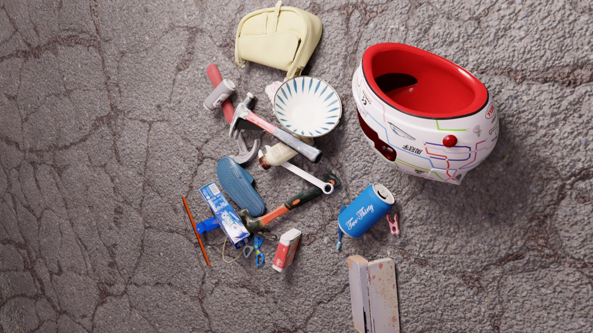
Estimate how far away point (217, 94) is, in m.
1.24
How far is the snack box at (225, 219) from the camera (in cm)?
132.5
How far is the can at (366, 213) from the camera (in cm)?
109.2
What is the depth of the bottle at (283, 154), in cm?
118.1
